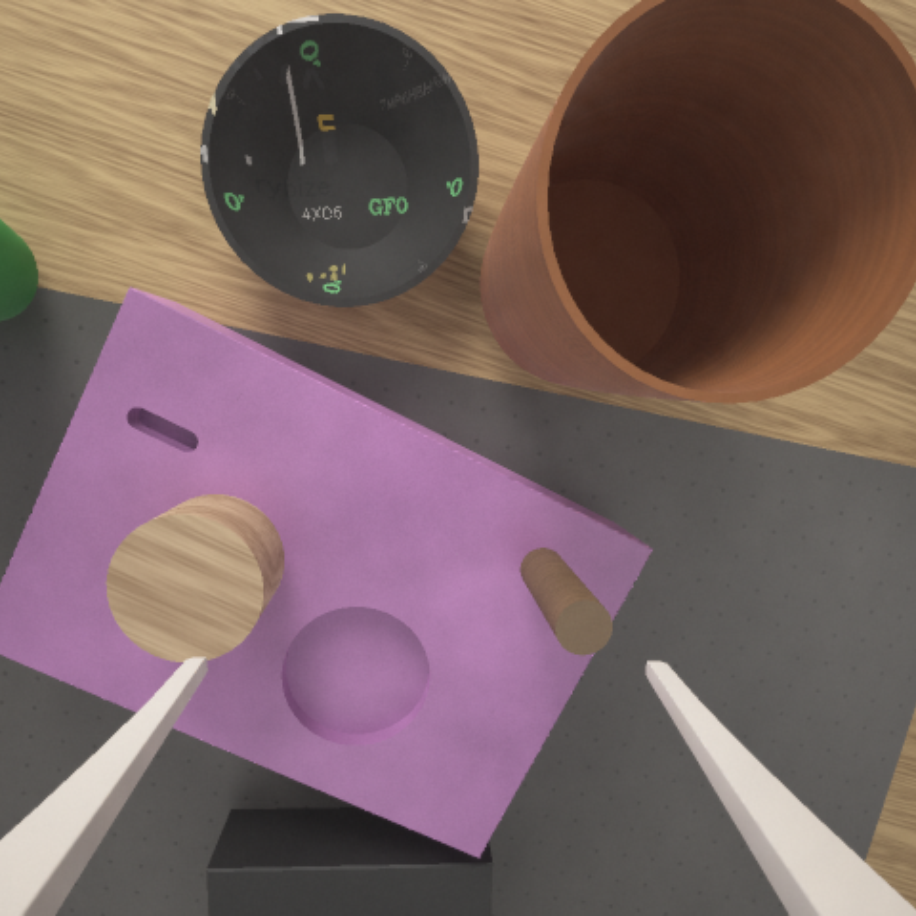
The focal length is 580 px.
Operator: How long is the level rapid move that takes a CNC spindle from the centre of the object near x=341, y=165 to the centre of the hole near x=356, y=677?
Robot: about 17.6 centimeters
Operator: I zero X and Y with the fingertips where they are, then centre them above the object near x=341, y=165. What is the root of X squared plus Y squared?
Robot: about 13.7 centimeters
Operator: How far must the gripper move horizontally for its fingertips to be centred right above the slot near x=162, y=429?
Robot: about 9.7 centimeters
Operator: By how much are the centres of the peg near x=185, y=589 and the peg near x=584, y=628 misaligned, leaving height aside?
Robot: about 11.2 centimeters
